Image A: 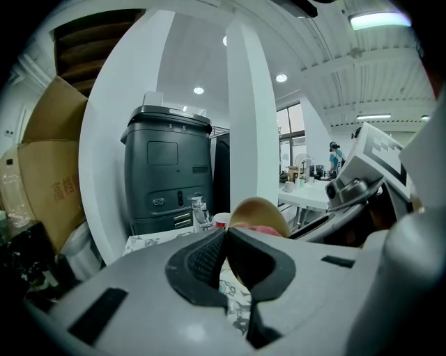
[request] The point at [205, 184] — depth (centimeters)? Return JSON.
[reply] {"result_cm": 67.8}
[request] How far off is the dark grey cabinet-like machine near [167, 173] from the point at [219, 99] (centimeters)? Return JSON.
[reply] {"result_cm": 507.8}
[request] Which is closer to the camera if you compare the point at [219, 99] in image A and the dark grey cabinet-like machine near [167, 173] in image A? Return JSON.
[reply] {"result": "dark grey cabinet-like machine near [167, 173] in image A"}
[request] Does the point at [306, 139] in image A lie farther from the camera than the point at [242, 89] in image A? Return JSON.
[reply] {"result": true}
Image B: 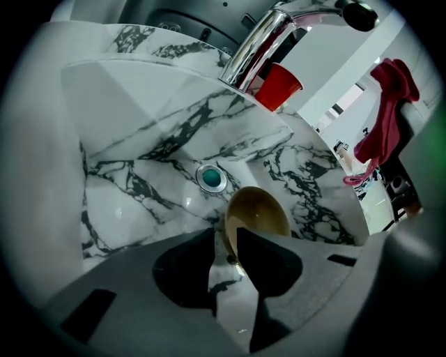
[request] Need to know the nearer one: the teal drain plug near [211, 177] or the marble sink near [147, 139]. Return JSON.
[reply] {"result": "marble sink"}
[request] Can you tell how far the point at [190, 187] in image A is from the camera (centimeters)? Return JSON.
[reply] {"result_cm": 60.4}
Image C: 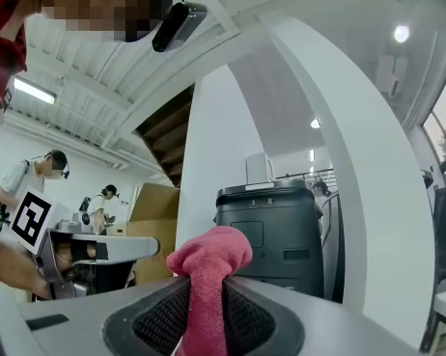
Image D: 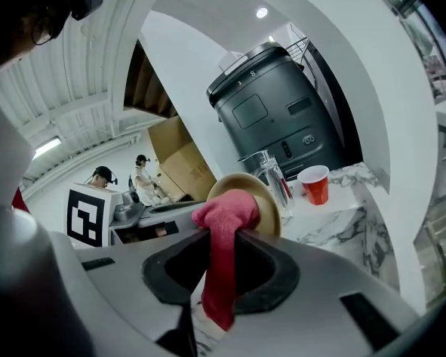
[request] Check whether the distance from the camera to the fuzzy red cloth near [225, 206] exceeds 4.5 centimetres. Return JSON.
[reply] {"result": true}
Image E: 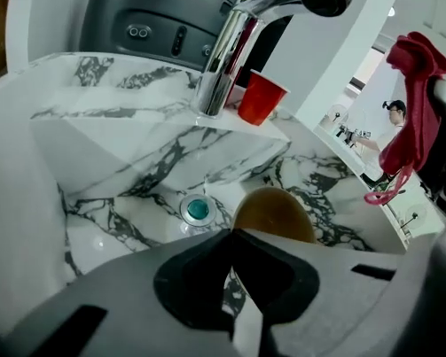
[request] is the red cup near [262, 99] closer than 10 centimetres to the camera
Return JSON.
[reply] {"result": false}
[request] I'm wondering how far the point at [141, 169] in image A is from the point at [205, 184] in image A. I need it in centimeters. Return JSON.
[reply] {"result_cm": 38.0}
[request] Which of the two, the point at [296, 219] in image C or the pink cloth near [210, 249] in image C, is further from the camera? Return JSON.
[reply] {"result": "point at [296, 219] in image C"}
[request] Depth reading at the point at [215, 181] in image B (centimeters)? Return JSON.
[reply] {"result_cm": 19.1}
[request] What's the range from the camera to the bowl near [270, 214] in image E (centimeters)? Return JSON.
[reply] {"result_cm": 16.1}
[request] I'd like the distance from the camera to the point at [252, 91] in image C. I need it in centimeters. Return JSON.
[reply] {"result_cm": 305.9}
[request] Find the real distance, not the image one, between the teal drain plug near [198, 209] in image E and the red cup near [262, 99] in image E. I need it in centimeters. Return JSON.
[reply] {"result_cm": 20.5}
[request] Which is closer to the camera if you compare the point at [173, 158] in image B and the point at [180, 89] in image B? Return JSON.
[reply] {"result": "point at [180, 89] in image B"}
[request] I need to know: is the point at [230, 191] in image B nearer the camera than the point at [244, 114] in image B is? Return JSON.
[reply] {"result": false}
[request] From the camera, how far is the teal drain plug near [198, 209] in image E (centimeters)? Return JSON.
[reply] {"result_cm": 22.4}
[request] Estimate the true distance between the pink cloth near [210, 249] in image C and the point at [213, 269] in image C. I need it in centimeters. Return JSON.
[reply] {"result_cm": 1.5}
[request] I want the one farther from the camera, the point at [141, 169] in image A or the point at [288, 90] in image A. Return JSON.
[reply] {"result": "point at [288, 90] in image A"}
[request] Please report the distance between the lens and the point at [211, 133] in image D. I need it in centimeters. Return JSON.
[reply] {"result_cm": 78.5}
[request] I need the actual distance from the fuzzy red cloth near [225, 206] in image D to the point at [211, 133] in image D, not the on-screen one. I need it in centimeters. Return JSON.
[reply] {"result_cm": 77.0}
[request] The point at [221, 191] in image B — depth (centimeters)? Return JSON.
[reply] {"result_cm": 18.6}
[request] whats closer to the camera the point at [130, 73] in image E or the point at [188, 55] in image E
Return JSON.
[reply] {"result": "point at [130, 73] in image E"}
